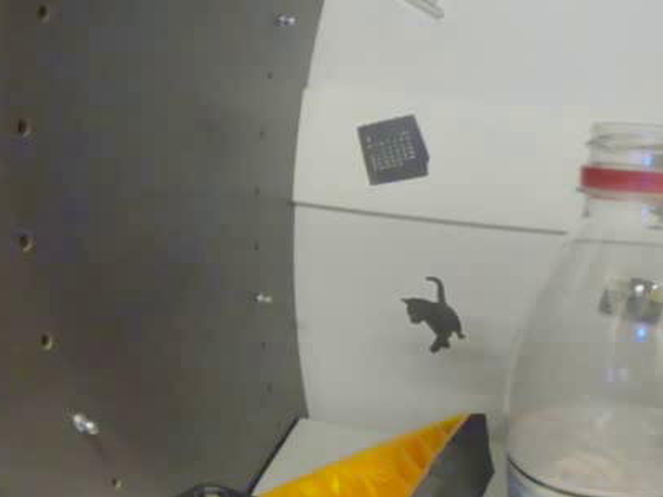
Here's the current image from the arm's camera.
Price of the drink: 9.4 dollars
Compared to the bottle at 619,408, how much farther from the lens is point 321,459? Write numbers in words.
twenty-one centimetres
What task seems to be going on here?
It's not clear, but the camera may be approaching items such as a clear plastic bottle to pick one up.
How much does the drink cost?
9.4 dollars
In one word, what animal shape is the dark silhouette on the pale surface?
Cat
Compute the norm of the vector from the bottle at 619,408 to the spot at 566,46. Write numbers in words.
twenty-five centimetres
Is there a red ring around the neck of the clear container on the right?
Yes, there is a red ring around its neck.
